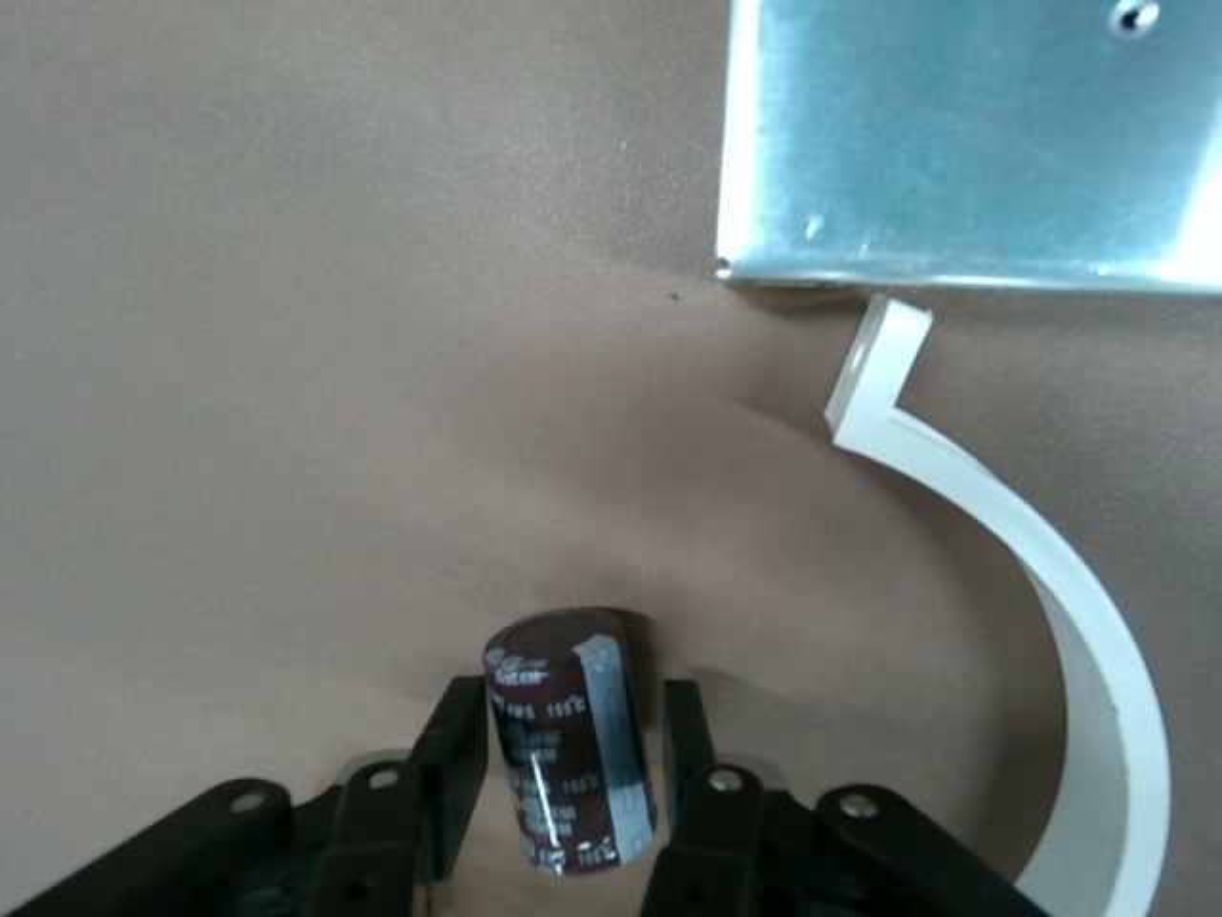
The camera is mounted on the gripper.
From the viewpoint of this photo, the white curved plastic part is 14 cm away.
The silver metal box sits 10 cm from the camera.
